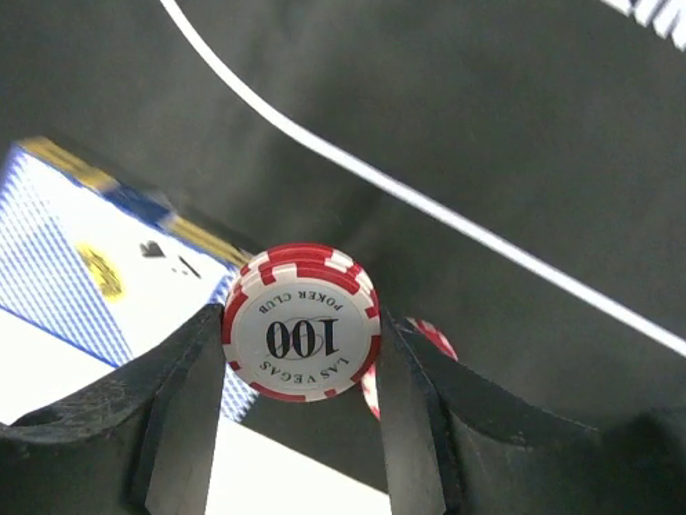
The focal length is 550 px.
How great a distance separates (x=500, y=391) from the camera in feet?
0.300

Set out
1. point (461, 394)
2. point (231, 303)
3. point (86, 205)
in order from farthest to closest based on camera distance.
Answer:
point (86, 205) → point (231, 303) → point (461, 394)

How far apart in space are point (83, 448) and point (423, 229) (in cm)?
18.0

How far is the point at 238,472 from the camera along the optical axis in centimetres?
25.9

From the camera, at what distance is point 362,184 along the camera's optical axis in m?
0.214

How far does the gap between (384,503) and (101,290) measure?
0.545 ft

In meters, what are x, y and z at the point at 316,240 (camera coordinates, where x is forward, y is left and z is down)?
(0.221, 0.011, -0.007)

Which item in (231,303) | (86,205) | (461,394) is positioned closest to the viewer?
(461,394)

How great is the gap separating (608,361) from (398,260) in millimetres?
102

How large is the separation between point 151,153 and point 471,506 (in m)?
0.184

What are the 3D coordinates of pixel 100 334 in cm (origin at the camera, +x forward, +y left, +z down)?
(21.2, 9.7, 3.1)

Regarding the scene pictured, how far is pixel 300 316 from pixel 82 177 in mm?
117

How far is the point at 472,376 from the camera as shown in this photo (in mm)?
98

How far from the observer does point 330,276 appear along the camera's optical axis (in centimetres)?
12.9

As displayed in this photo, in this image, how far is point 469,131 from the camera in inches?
8.17

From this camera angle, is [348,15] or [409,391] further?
[348,15]

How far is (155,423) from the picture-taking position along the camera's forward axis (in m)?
0.077

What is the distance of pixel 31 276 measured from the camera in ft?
0.663

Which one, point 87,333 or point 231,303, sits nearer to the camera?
point 231,303

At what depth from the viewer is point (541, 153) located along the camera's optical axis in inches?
8.29

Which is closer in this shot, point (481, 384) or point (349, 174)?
point (481, 384)

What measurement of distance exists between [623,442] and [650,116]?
201mm

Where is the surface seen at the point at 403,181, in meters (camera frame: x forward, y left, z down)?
(0.213, -0.023, -0.030)
